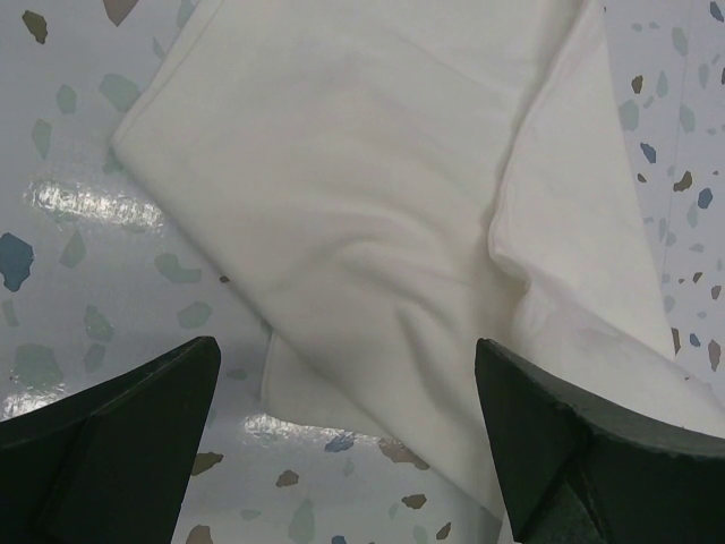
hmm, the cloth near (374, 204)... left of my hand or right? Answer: Hmm, right.
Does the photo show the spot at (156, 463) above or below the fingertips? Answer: The spot at (156, 463) appears below the fingertips in the photo.
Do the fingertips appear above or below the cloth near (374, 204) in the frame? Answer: In the frame, the fingertips are below the cloth near (374, 204).
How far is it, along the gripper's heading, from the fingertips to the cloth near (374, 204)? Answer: Estimated 3.5 inches.
